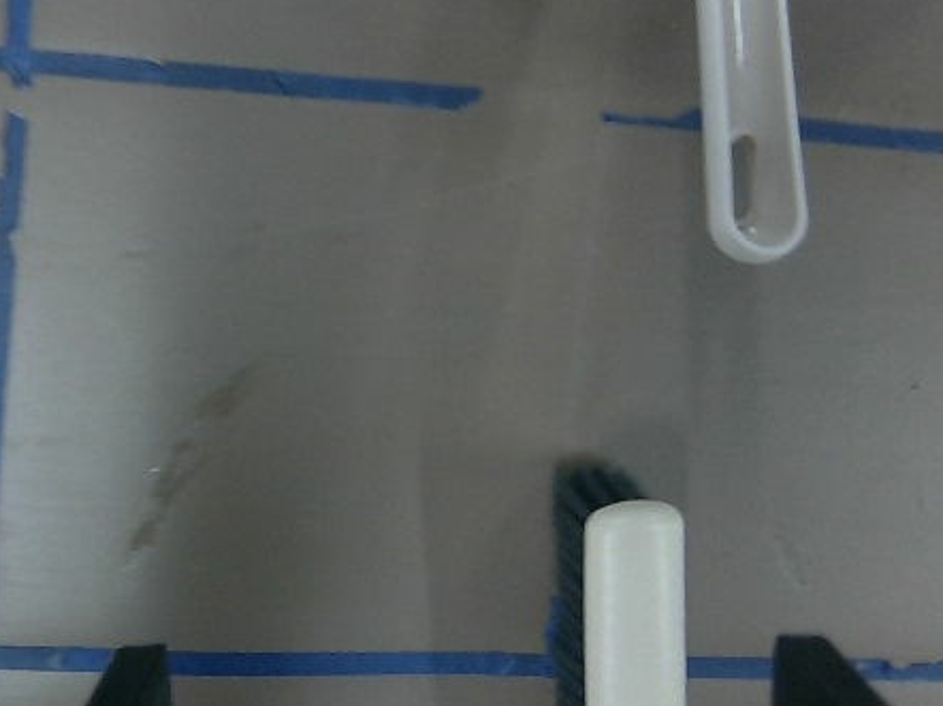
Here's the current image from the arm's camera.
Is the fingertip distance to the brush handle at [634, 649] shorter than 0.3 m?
Yep
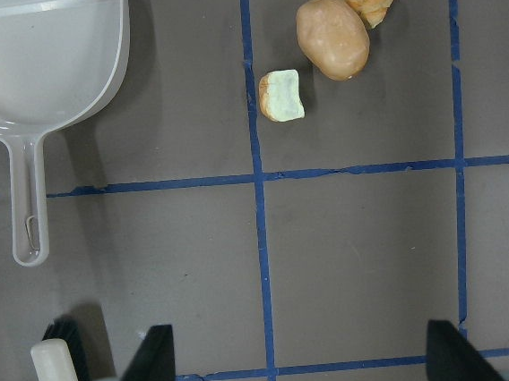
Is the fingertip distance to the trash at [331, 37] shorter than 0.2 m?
Nope
